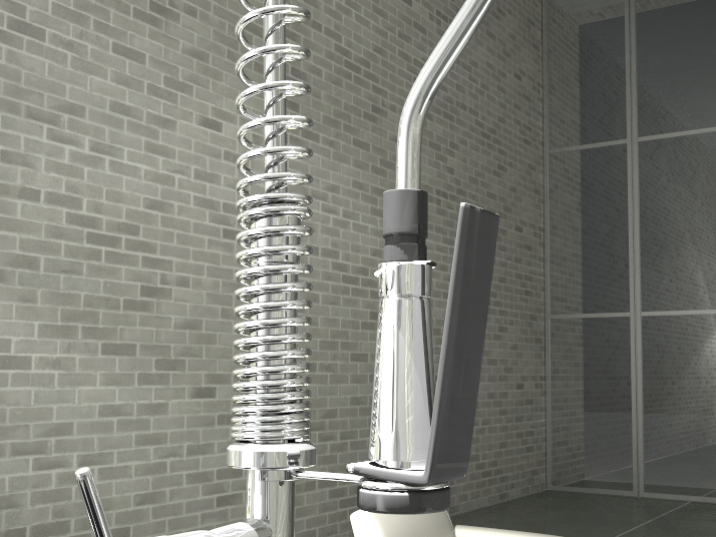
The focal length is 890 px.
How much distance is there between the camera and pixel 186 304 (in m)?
5.62

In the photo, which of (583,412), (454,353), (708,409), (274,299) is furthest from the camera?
(583,412)

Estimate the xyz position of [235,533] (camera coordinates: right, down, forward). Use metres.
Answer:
(-0.05, 0.10, 0.34)

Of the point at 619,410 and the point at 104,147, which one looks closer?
the point at 104,147

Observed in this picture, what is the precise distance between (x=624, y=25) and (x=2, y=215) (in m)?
7.81

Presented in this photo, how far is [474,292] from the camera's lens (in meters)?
0.33

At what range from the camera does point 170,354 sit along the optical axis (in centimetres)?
549

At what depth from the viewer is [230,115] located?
6.07m

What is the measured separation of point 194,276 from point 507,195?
4882 millimetres

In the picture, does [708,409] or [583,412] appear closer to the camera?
[708,409]

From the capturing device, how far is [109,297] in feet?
16.9

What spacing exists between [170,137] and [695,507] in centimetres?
644

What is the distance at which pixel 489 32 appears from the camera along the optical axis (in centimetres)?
954

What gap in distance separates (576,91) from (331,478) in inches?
418

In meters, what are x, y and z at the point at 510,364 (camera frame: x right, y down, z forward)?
(1.65, 1.03, 9.51)

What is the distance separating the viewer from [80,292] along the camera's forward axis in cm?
498

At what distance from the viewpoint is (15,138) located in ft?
15.5

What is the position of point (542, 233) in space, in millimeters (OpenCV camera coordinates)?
(2174, -409, 10424)

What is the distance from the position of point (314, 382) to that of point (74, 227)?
2.34 meters

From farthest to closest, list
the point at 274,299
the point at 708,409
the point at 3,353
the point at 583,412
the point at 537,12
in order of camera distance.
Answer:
1. the point at 537,12
2. the point at 583,412
3. the point at 708,409
4. the point at 3,353
5. the point at 274,299

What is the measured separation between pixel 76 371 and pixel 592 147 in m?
7.09

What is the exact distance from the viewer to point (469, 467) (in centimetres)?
861

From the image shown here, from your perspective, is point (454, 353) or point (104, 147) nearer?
point (454, 353)
